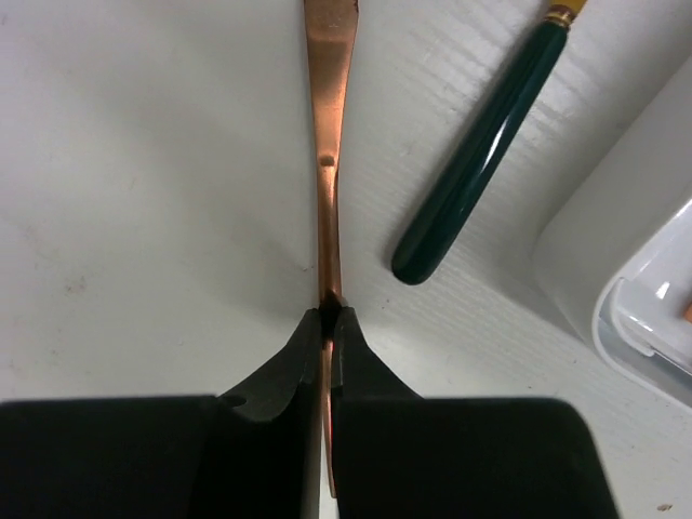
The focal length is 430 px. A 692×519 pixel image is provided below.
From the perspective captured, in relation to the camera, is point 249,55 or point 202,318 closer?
point 249,55

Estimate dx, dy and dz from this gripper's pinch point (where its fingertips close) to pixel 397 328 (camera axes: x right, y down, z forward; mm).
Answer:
(23, 4, 4)

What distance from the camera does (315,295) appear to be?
0.490 ft

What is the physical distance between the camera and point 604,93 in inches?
4.75

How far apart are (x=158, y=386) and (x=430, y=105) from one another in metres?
0.14

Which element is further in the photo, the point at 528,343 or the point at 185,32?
the point at 528,343

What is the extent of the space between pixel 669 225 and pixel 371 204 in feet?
0.25

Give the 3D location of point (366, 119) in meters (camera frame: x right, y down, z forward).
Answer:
(0.005, -0.042, 0.127)

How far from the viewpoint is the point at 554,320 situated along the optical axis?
0.488ft

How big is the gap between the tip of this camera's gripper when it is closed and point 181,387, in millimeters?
70

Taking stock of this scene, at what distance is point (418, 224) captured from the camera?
5.15 inches

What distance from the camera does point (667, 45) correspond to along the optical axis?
115 mm

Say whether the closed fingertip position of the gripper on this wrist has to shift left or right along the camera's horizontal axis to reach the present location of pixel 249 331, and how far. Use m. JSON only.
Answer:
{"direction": "left", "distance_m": 0.031}

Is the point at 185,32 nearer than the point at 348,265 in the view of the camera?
Yes

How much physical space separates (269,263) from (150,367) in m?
0.07

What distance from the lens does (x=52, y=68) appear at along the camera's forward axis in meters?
0.12

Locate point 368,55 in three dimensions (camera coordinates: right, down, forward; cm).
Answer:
(0.6, -5.8, 12.0)

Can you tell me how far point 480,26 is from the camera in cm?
11.6

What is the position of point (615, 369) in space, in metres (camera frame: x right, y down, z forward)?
(0.067, 0.027, 0.105)

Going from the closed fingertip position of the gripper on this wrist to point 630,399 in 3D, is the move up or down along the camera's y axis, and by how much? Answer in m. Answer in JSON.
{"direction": "down", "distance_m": 0.032}

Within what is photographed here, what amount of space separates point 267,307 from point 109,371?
2.81 inches

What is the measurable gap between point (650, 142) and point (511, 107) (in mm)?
36

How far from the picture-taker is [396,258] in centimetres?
13.5

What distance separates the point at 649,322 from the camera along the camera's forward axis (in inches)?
5.58

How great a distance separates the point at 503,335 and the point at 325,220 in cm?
7.6
